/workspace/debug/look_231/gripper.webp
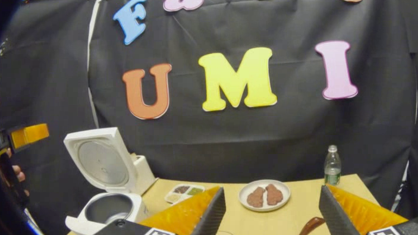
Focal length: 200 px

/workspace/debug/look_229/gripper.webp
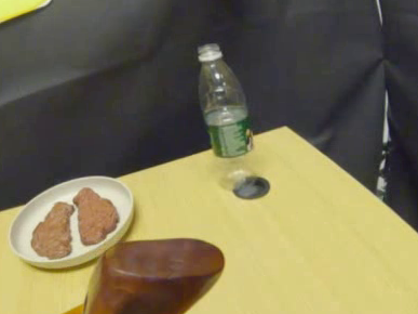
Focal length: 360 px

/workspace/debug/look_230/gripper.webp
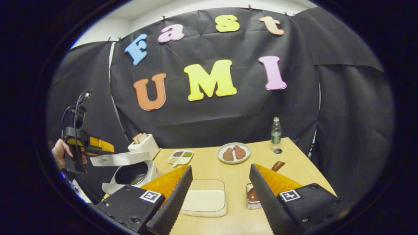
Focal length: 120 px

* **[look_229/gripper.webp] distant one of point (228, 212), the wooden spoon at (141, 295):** point (228, 212)
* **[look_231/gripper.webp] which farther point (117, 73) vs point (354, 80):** point (117, 73)
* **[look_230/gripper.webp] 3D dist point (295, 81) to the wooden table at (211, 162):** 90.5 cm
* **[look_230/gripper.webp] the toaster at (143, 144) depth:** 68.8 cm
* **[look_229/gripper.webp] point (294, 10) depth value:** 69.1 cm
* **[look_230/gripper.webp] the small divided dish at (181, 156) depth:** 71.9 cm
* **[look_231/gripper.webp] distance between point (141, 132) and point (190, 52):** 54.8 cm
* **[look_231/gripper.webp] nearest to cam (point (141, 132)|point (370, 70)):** point (370, 70)
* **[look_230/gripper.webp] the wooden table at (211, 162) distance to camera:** 62.0 cm
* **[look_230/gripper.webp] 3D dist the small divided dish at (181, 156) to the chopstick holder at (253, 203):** 56.3 cm
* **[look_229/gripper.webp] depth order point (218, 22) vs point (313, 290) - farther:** point (218, 22)
